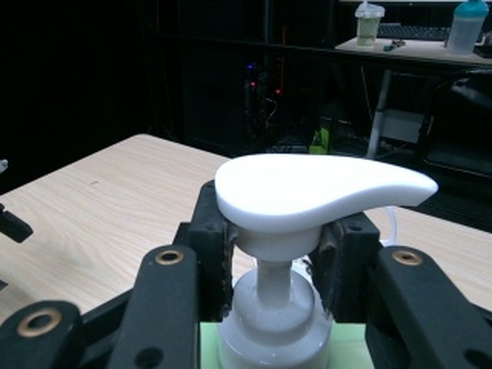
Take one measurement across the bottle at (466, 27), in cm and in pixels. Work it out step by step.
Real span ≈ 8.6 cm
Endpoints: (452, 22), (479, 32)
Span in the image = √((479 - 452)² + (32 - 22)²) = 29 px
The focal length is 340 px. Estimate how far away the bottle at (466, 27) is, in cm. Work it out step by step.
Depth = focal length × real span / span in the image = 340 × 8.6 / 29 = 100.8 cm
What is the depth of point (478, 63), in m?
0.922
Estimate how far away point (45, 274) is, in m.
0.440
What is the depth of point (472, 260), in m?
0.453
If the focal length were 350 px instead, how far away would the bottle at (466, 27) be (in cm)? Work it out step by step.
Depth = focal length × real span / span in the image = 350 × 8.6 / 29 = 103.8 cm
